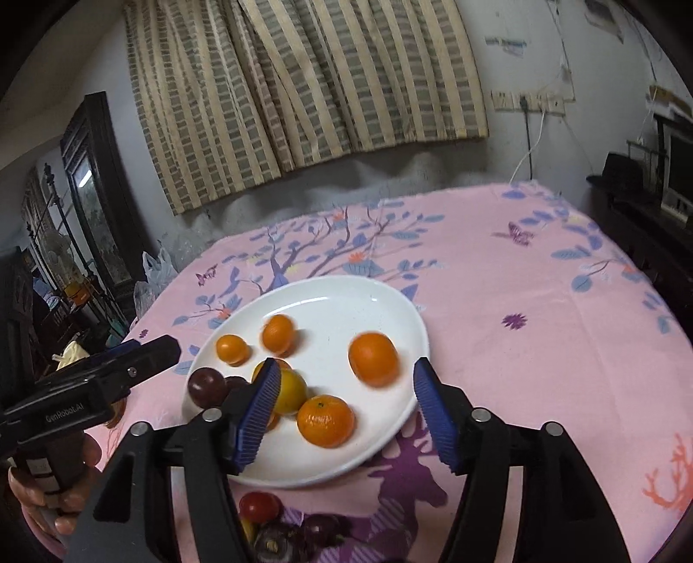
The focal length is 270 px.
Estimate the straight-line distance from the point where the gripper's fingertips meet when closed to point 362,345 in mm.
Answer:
81

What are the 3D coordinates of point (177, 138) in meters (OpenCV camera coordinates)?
(-0.749, -0.687, 0.838)

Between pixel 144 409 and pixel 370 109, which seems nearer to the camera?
pixel 144 409

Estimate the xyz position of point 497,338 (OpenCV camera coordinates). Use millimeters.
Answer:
(144, 41, 227)

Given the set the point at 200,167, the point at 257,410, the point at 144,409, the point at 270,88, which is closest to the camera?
the point at 257,410

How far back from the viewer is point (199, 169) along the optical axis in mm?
963

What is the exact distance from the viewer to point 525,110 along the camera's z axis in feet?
2.17

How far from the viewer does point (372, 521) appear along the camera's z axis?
0.13m

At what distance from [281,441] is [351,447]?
66 mm

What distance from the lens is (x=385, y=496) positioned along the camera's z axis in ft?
0.48

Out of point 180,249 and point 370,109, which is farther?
point 180,249

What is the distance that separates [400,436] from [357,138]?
0.92 m

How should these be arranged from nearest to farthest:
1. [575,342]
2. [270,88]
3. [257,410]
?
[257,410]
[575,342]
[270,88]

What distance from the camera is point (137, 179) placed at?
1078 mm

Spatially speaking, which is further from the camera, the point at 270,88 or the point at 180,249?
the point at 180,249

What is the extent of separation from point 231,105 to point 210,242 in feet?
2.41

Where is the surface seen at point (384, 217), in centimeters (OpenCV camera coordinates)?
(7.1, -15.4, 50.9)

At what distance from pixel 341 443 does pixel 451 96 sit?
95.0 cm

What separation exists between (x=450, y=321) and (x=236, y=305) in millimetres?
314

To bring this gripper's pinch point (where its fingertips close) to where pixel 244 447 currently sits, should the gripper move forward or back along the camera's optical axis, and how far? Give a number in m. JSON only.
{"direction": "back", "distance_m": 0.061}

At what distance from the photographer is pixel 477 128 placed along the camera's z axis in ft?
2.19

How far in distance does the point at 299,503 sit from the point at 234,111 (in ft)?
3.71

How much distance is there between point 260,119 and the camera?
0.74 metres

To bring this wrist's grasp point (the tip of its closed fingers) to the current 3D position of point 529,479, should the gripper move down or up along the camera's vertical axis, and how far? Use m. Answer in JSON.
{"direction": "down", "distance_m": 0.020}

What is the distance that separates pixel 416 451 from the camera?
171 millimetres

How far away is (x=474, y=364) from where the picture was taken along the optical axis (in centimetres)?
21.6

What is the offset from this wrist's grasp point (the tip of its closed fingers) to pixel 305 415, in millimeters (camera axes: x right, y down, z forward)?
(-33, 52, 53)
